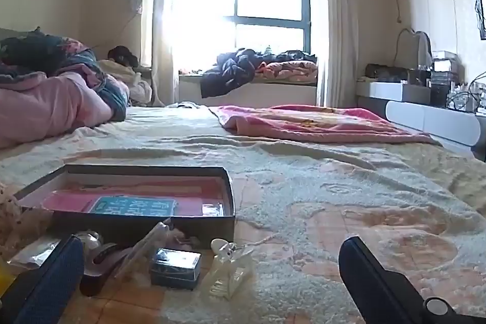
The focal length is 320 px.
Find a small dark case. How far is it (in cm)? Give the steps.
Pixel: (175, 267)
Opposite edges: (149, 266), (200, 272)
Apparent size = √((200 − 149)² + (272 − 266)²) = 51 px
Real size ≈ 4.6 cm
Distance from the camera = focal length × real size ÷ apparent size = 320 × 4.6 ÷ 51 = 28.9 cm
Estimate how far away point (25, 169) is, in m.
0.641
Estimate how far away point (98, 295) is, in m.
0.241
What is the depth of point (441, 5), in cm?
187.5
